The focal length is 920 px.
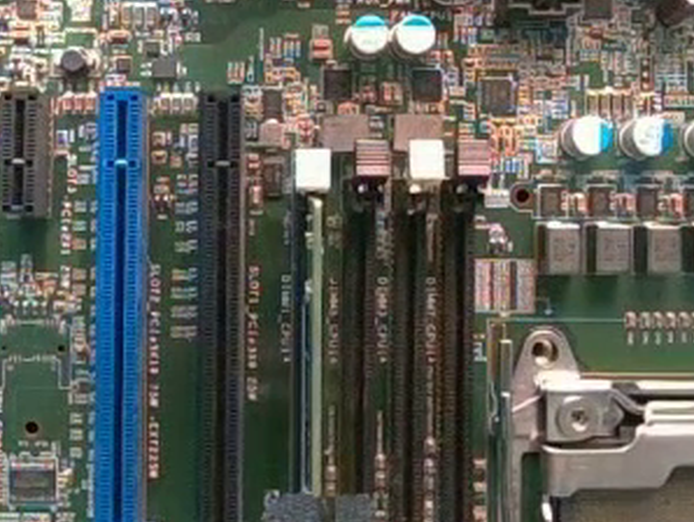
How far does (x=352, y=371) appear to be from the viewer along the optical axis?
0.195 meters

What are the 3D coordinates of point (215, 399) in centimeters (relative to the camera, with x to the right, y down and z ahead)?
(-2.7, 2.8, 18.9)

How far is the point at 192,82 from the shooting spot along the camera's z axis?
7.50 inches

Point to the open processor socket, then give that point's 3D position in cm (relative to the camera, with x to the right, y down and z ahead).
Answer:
(676, 518), at (6.8, 5.3, 20.1)

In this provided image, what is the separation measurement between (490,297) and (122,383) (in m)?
0.078

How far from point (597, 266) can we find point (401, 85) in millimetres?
55

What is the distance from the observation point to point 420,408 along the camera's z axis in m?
0.196

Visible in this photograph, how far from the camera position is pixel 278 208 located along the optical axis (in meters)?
0.193

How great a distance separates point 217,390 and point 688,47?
0.404 feet

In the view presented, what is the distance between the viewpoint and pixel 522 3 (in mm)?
184

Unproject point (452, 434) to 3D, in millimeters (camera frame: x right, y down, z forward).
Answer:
(22, 36, 196)

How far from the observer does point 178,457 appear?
0.639ft

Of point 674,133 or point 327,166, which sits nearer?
point 327,166

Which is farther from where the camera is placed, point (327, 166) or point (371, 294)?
point (371, 294)

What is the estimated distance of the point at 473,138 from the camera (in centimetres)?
19.5

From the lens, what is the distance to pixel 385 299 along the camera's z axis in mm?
195

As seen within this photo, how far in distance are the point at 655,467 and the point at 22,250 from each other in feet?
0.451
